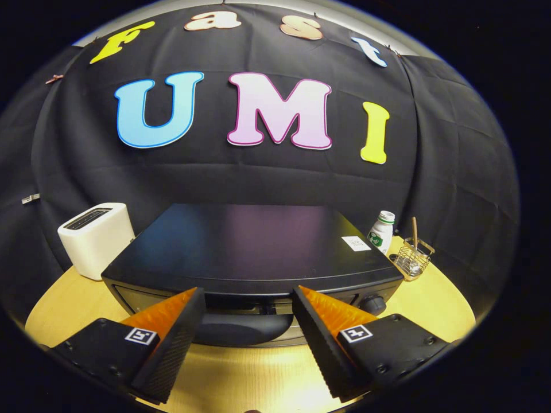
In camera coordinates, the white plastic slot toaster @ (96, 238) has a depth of 25.3cm.
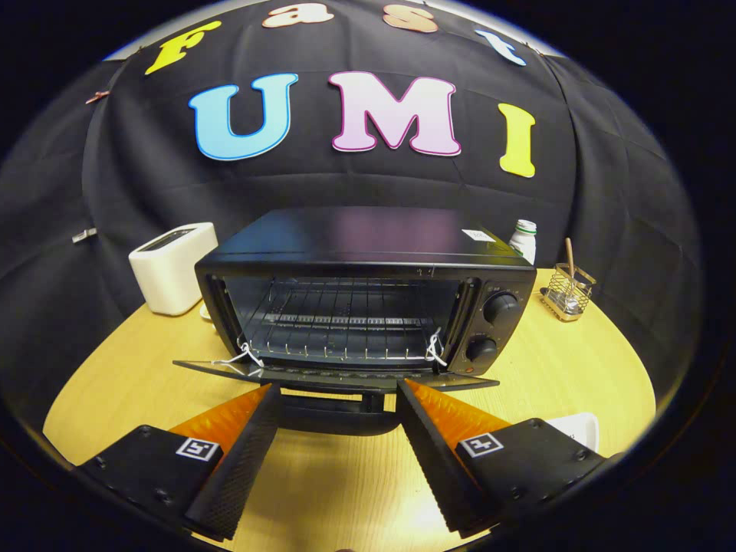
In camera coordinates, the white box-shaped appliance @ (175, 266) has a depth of 35.5cm.
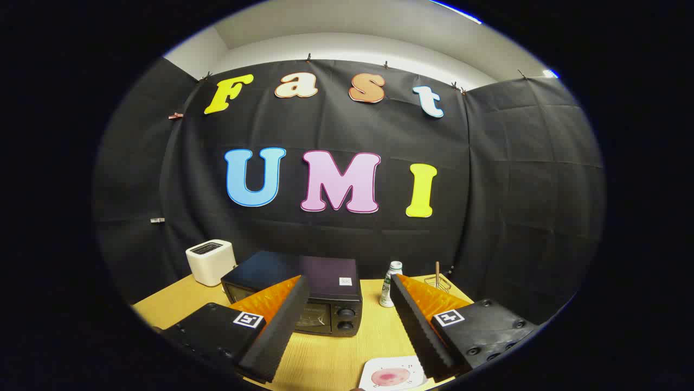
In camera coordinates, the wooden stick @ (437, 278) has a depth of 52.5cm.
